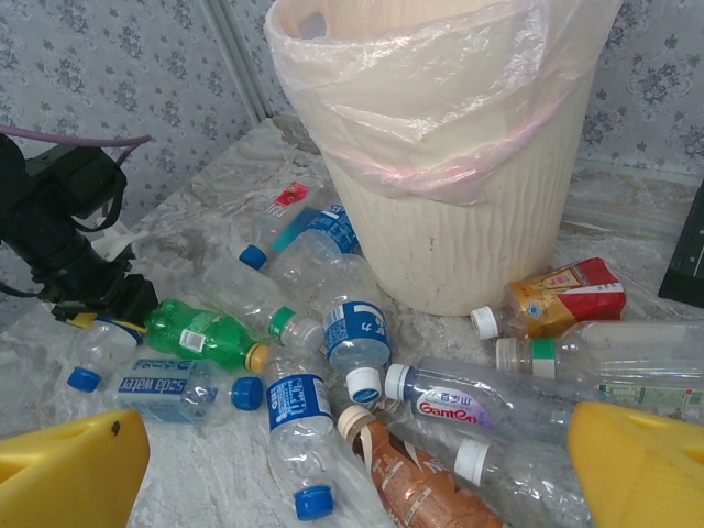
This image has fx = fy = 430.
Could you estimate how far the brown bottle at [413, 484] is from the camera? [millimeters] 307mm
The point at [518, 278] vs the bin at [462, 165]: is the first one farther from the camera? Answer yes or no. Yes
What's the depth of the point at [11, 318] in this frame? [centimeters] 67.1cm
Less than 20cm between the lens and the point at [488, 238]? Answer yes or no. No
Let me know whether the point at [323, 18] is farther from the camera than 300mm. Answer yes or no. Yes
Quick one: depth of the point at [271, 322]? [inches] 18.3in
